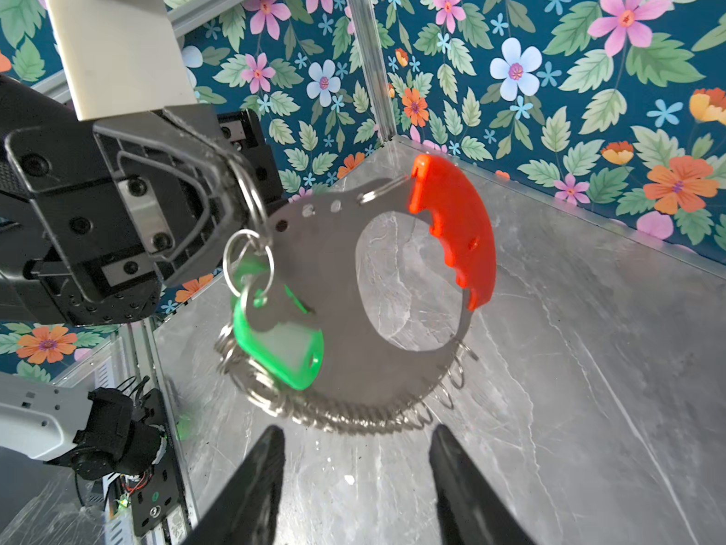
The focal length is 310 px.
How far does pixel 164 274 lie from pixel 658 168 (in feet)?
1.918

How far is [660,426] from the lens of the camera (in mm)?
347

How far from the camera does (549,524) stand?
1.077 feet

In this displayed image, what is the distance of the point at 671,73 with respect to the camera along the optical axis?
0.363 m

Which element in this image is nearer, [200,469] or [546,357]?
[546,357]

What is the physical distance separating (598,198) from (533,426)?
365mm

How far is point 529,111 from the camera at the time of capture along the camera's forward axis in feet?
1.706

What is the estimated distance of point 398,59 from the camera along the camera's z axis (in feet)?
2.214

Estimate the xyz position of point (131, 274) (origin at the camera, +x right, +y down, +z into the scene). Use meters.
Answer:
(-0.107, 0.001, 0.140)

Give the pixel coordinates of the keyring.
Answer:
[331,269]

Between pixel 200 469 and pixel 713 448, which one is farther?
pixel 200 469

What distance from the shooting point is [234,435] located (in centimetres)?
47.3

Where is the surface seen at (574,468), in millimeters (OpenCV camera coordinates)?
(227, 198, 348)

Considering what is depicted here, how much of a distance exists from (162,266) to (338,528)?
379mm

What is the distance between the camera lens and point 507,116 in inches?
21.96

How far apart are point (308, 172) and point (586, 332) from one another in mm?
651

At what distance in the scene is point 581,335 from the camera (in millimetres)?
419

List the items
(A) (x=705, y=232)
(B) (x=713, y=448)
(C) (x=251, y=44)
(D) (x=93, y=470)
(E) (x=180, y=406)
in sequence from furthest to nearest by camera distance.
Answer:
1. (C) (x=251, y=44)
2. (E) (x=180, y=406)
3. (A) (x=705, y=232)
4. (D) (x=93, y=470)
5. (B) (x=713, y=448)
